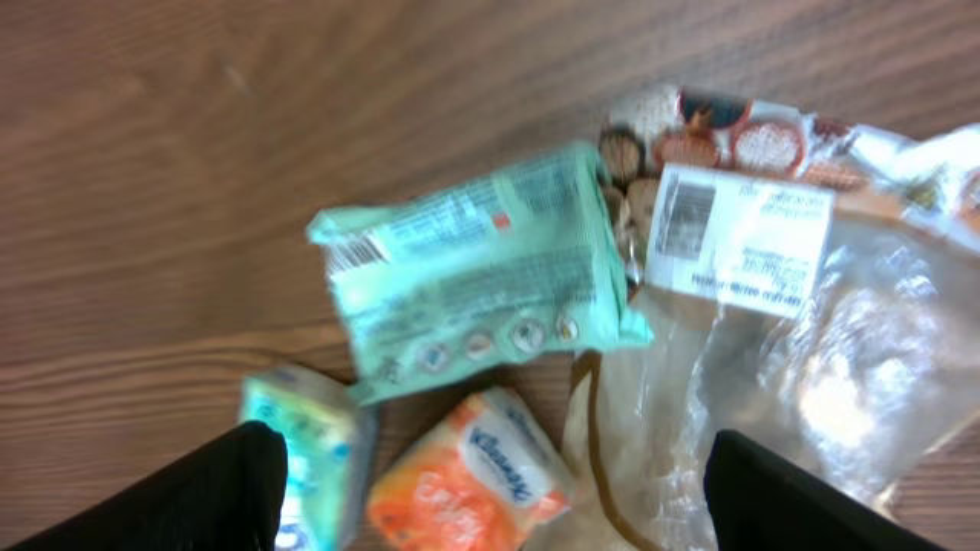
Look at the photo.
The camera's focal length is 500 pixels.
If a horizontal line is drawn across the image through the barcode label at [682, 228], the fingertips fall below it.
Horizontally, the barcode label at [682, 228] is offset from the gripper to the right.
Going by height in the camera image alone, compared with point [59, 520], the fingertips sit higher.
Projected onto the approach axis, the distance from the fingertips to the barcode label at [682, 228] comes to 3.0 in.
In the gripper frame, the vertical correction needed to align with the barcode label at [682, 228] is 0.7 in up.
